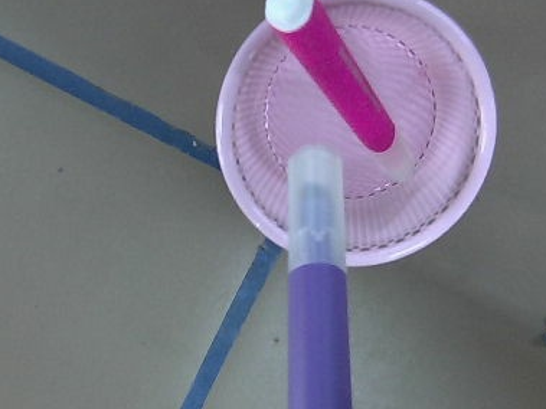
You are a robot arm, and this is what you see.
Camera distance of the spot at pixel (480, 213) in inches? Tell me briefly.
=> 12.3 inches, roughly.
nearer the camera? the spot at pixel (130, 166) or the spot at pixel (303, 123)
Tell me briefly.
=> the spot at pixel (303, 123)
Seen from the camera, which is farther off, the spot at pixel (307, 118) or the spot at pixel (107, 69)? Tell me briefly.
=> The spot at pixel (107, 69).
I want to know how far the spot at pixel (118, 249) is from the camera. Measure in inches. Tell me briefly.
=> I'd say 13.1 inches.
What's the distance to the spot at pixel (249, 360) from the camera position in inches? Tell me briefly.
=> Estimated at 13.3 inches.
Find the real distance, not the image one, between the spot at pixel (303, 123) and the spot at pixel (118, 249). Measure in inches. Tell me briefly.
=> My estimate is 5.3 inches.
